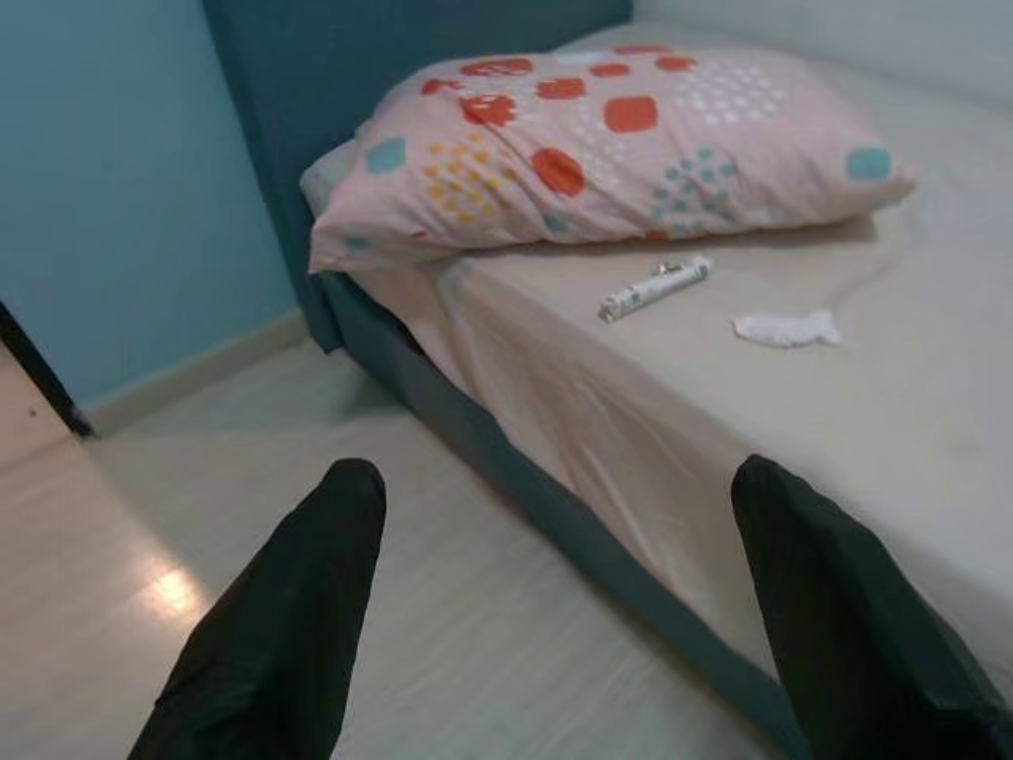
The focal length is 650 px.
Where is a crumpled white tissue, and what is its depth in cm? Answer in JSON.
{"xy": [785, 328], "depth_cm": 64.4}
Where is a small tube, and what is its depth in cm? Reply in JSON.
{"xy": [654, 290], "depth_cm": 70.4}
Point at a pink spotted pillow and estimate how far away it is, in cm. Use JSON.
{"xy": [602, 152], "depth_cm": 70.8}
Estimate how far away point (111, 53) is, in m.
0.91
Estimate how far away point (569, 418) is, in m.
0.76
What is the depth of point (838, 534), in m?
0.08
